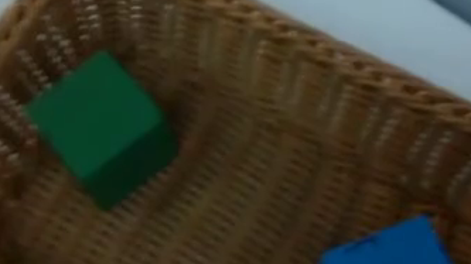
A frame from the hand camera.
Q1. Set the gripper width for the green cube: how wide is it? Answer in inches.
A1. Roughly 2.0 inches.

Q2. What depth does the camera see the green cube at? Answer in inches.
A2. Close to 15.8 inches.

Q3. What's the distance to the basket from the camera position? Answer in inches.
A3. Roughly 17.5 inches from the viewpoint.

